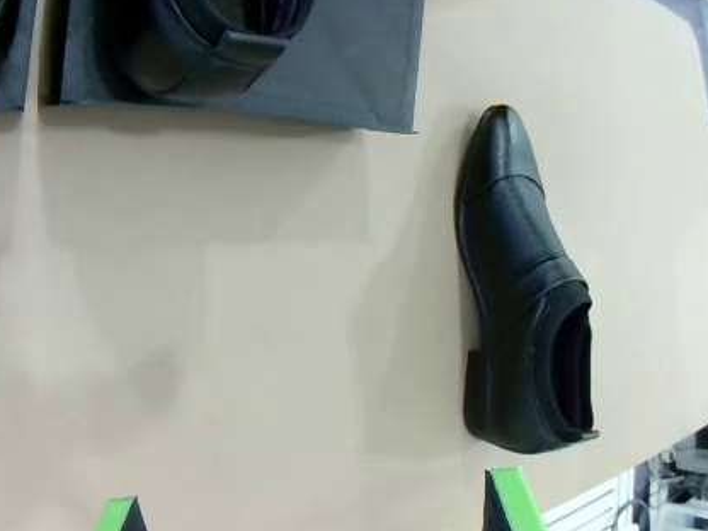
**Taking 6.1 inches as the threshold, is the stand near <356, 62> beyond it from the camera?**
yes

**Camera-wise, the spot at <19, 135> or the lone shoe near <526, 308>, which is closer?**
the spot at <19, 135>

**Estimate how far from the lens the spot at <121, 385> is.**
approx. 13.0 inches

